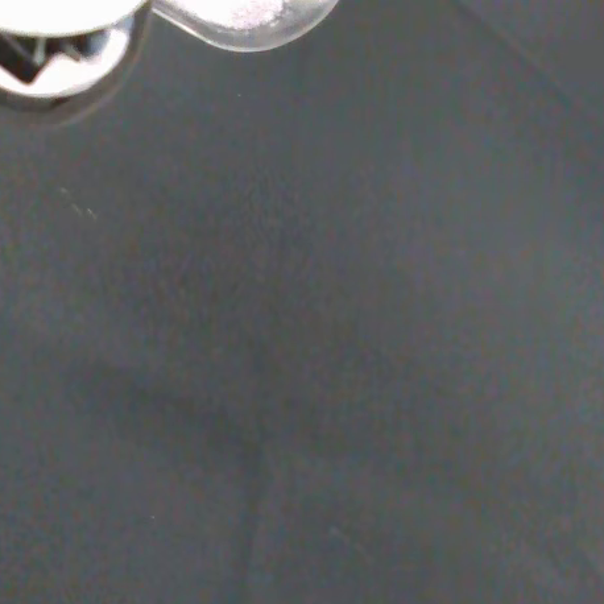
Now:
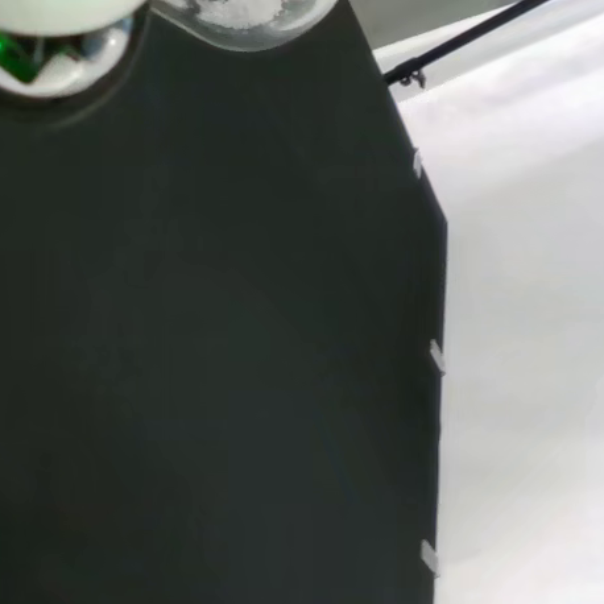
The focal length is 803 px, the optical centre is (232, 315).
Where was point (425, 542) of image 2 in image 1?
out of view
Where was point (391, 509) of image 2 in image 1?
out of view
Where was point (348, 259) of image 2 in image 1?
[531, 67]
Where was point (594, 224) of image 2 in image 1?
out of view
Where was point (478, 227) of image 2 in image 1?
out of view
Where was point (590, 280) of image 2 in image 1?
out of view
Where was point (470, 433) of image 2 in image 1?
out of view
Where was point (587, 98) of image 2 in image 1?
out of view
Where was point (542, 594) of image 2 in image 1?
out of view
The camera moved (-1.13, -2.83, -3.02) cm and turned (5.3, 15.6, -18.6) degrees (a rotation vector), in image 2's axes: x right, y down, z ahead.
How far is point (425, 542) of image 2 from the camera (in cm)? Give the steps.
In image 1: out of view, so can't triangulate
Depth: about 77.7 cm
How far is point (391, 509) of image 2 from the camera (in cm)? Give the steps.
In image 1: out of view, so can't triangulate
Depth: about 72.4 cm
